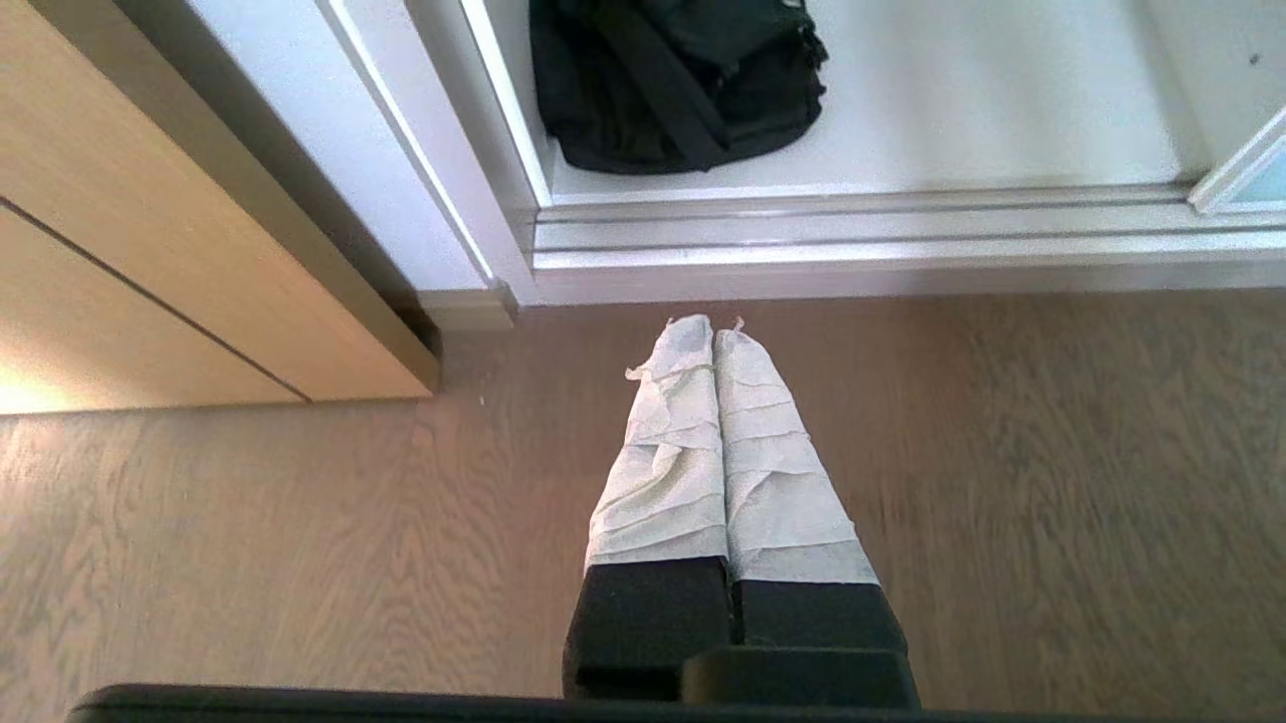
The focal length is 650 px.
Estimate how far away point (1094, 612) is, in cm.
63.9
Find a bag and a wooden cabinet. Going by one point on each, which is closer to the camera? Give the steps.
Bag: at (674, 80), depth ≈ 69.8 cm
Wooden cabinet: at (152, 280), depth ≈ 52.5 cm
Comparison: 52.5 < 69.8
Closer: wooden cabinet
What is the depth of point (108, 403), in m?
0.762
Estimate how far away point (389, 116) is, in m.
0.524
